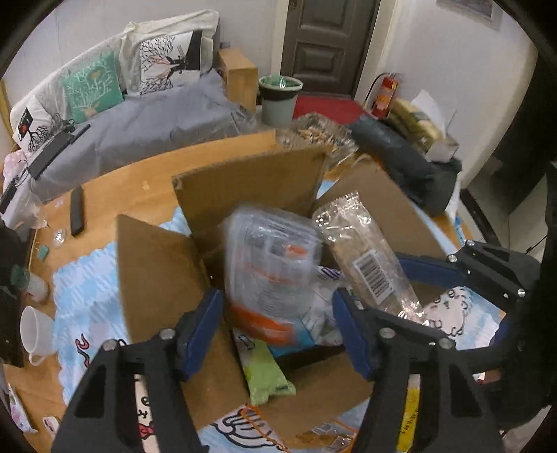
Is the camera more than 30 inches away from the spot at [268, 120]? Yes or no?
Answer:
yes
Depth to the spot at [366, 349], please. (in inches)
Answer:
2.8 inches
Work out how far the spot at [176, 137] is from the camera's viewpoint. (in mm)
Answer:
712 millimetres
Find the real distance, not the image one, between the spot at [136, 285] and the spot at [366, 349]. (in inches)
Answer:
5.1 inches
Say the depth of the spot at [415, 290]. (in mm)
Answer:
150 millimetres
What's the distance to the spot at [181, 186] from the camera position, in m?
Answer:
0.132 metres
